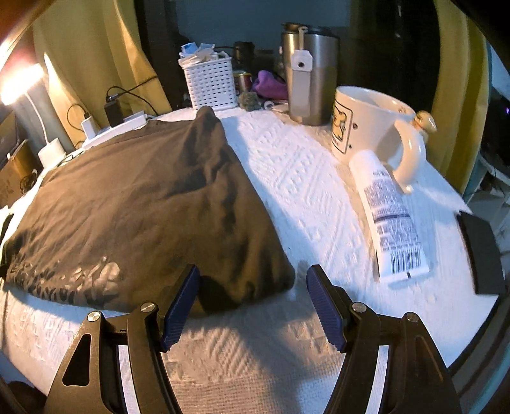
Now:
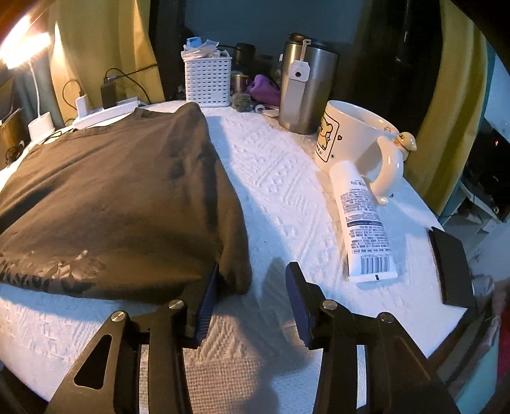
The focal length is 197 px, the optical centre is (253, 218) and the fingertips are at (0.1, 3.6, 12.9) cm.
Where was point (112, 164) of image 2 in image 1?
[132, 175]
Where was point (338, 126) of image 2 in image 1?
[351, 114]
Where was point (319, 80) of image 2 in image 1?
[324, 68]
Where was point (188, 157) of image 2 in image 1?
[208, 162]
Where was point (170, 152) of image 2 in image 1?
[188, 158]
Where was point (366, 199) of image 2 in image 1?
[391, 190]
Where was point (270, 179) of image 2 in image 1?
[289, 179]
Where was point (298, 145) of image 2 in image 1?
[313, 138]
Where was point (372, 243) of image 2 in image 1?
[401, 238]
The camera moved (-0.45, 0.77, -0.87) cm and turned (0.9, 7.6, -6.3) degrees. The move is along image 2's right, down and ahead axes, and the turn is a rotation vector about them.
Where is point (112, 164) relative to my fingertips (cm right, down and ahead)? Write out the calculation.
In image 1: (132, 175)
Lens distortion: too large to triangulate
Estimated depth ≈ 19.0 cm
Right of the camera ≈ -17.2 cm
Down from the camera ≈ -6.6 cm
From the fingertips = (right, down, depth) − fingertips = (-17.2, -6.6, 19.0) − (0.1, 3.6, 12.9) = (-17.3, -10.2, 6.1) cm
Would closing now pinch that exact spot? no
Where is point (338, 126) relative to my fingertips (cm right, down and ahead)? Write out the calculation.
In image 1: (351, 114)
Lens distortion: too large to triangulate
Estimated depth ≈ 17.9 cm
Right of the camera ≈ 9.0 cm
Down from the camera ≈ -9.8 cm
From the fingertips = (right, down, depth) − fingertips = (9.0, -9.8, 17.9) − (0.1, 3.6, 12.9) = (8.9, -13.4, 5.0) cm
Would closing now pinch that exact spot? no
